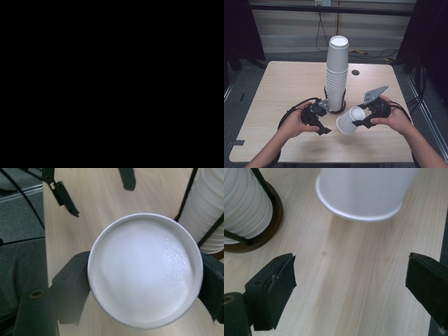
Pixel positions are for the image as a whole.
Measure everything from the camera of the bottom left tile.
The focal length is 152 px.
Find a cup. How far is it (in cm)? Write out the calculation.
Pixel: (145, 269)
Endpoints: (105, 230), (186, 310)
Size in the image = sqrt((186 - 105)^2 + (310 - 230)^2) = 114 px
Actual size ≈ 6.1 cm
Distance from the camera = focal length * actual size / size in the image = 152 * 6.1 / 114 = 8.1 cm
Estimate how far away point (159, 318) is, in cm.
8.2
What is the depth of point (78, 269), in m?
0.079
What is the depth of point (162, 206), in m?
0.301
